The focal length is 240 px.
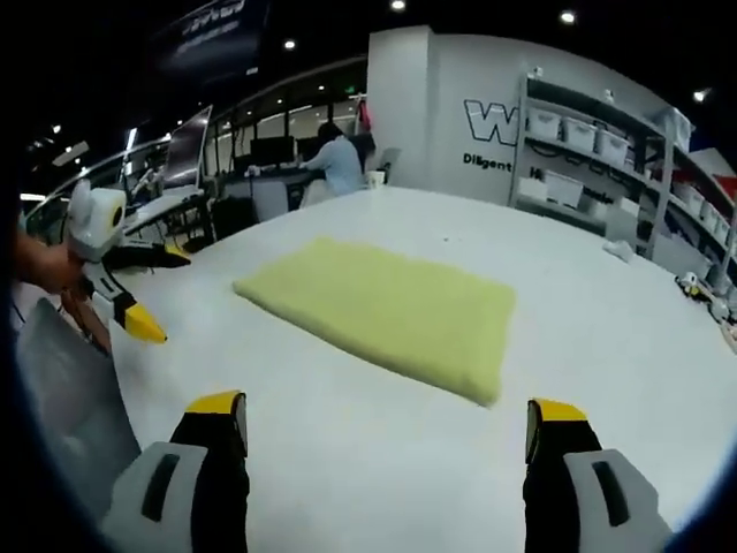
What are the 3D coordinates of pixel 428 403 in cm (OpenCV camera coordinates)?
(3.9, 9.6, 18.5)

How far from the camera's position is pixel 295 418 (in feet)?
0.549

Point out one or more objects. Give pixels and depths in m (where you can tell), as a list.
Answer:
- person (340, 161): 1.923 m
- grey sheet (69, 391)

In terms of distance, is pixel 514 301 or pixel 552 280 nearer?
pixel 514 301

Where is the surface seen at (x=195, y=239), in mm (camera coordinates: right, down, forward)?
(-2418, -637, 2430)

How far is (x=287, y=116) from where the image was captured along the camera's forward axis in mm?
3353

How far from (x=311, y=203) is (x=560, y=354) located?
2239 millimetres

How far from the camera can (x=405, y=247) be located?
1.509 ft

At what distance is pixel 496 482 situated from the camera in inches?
4.67

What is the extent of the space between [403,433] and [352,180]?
2.156m

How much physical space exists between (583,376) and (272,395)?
322mm

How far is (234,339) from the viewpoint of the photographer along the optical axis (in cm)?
23.7

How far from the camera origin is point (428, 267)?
38.5 centimetres

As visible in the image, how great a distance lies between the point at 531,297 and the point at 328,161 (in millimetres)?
2066

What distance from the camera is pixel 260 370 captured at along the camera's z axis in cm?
20.6

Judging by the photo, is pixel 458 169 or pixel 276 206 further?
pixel 458 169

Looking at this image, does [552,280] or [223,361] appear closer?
[223,361]

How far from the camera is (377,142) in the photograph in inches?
91.14
